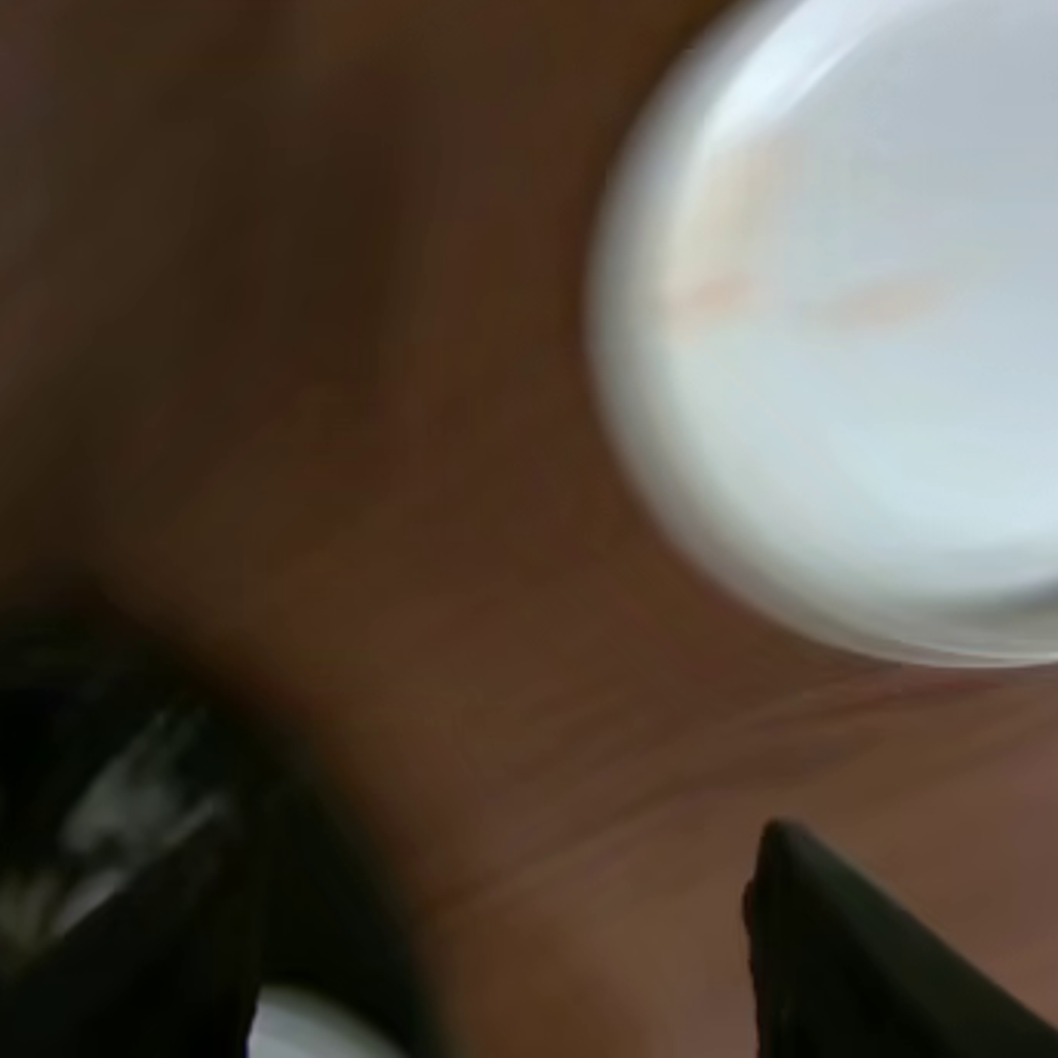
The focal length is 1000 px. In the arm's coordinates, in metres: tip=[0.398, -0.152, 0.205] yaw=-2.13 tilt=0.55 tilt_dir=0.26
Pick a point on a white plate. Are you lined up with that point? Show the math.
White plate: at (1044, 299)
Spot straight below the gripper: (803, 584)
Gap right in the image: about 0.058 m
Gap up in the image: about 0.077 m
Image right, in the arm's axes = (cos(yaw), sin(yaw)) = (cos(-2.13), sin(-2.13)) = (-0.531, -0.848)
Image up, in the arm's axes = (-sin(yaw), cos(yaw)) = (0.848, -0.531)
Move = gap right * image right + gap up * image up = 0.058 * (-0.531, -0.848) + 0.077 * (0.848, -0.531) = (0.034, -0.090) m
Goal = tip + move = (0.398, -0.152) + (0.034, -0.090) = (0.432, -0.242) m
Distance to move = sqrt(0.034^2 + (-0.090)^2) = 0.096 m
Lined up (within 0.02 m)? 0.096 >= 0.02, so no
